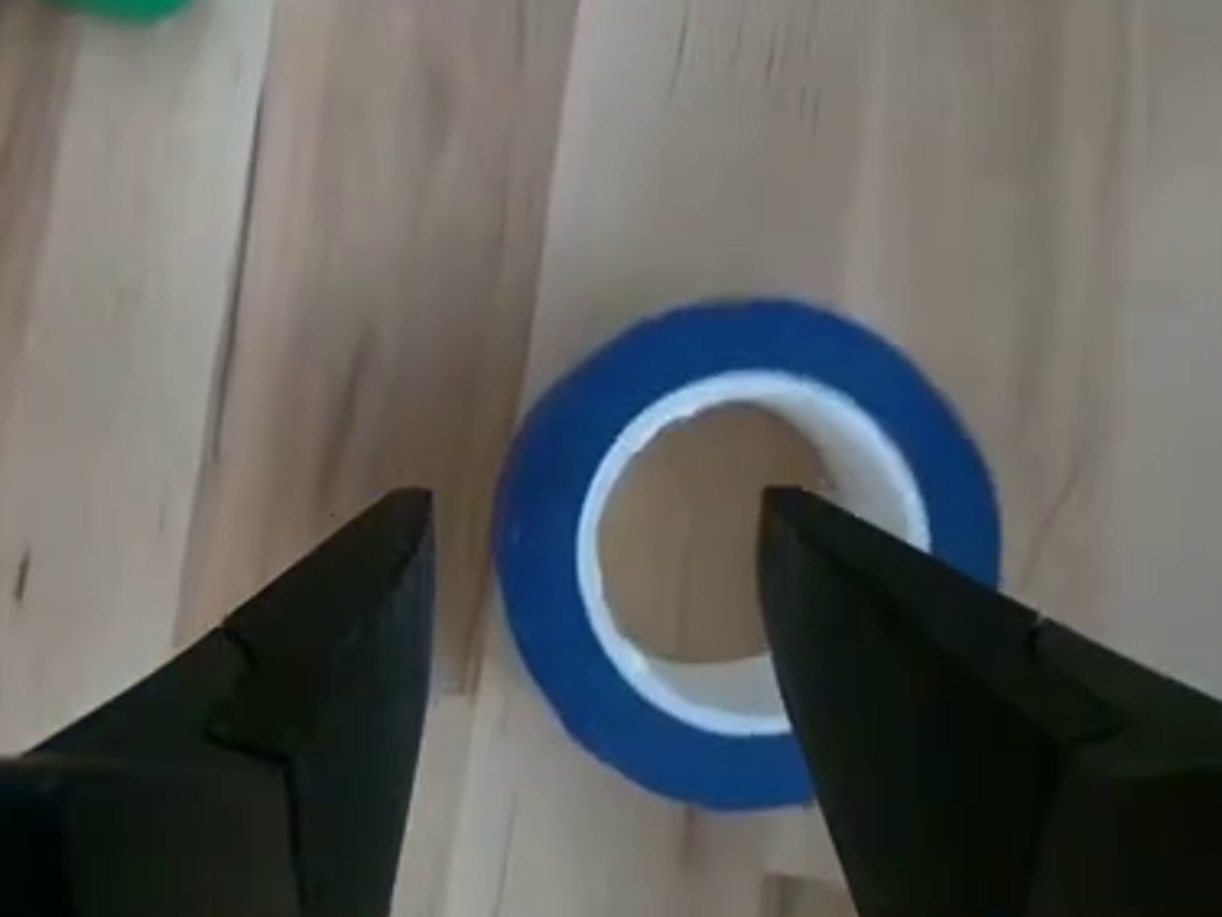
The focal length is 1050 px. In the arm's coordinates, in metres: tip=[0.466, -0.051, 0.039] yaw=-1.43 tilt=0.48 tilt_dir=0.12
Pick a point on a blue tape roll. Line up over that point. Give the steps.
Blue tape roll: pixel (680, 723)
Going straight down, the gripper lands at: (595, 520)
Error right in the picture ≈ 0.010 m
Error up in the picture ≈ -0.025 m
Picture right, in the arm's axes = (cos(yaw), sin(yaw)) = (cos(-1.43), sin(-1.43)) = (0.140, -0.990)
Picture up, in the arm's axes = (-sin(yaw), cos(yaw)) = (0.990, 0.140)
Move = error right × picture right + error up × picture up = 0.010 × (0.140, -0.990) + (-0.025) × (0.990, 0.140) = (-0.023, -0.013) m
Target = tip + move = (0.466, -0.051) + (-0.023, -0.013) = (0.443, -0.064) m
Distance to move = √((-0.023)² + (-0.013)²) = 0.026 m
Lined up before the move (within 0.02 m)? 0.026 ≥ 0.02, so no
